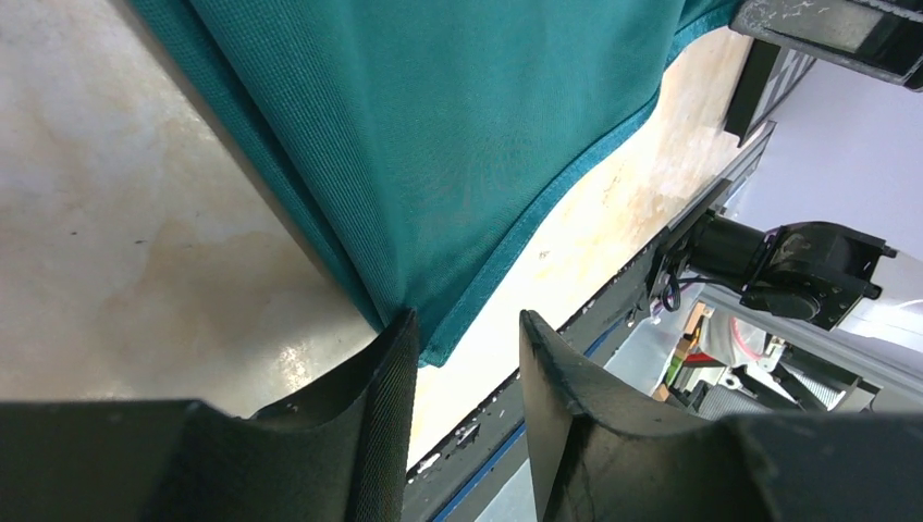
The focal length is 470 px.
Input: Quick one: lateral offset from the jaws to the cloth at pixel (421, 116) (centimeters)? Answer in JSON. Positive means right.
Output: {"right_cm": -1.2}
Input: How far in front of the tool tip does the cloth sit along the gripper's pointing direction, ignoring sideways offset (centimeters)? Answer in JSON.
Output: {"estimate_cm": 2.3}
